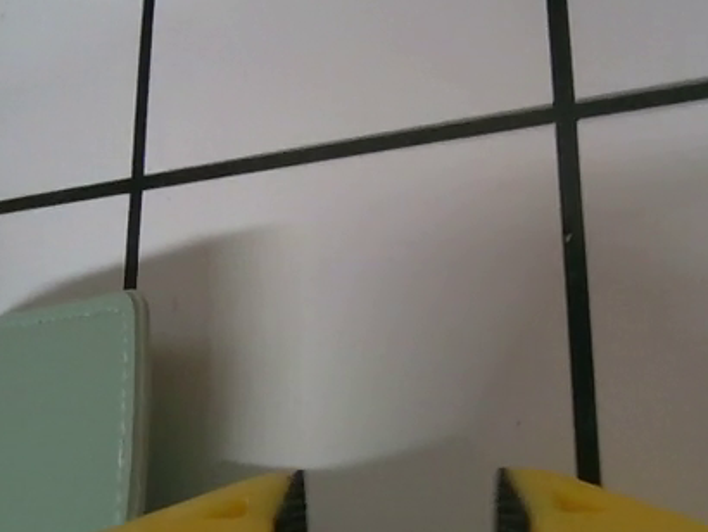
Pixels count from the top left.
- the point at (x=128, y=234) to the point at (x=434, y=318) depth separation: 3.7 cm
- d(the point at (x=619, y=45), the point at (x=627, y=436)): 6.7 cm
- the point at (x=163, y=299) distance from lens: 15.4 cm
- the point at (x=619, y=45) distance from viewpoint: 11.7 cm
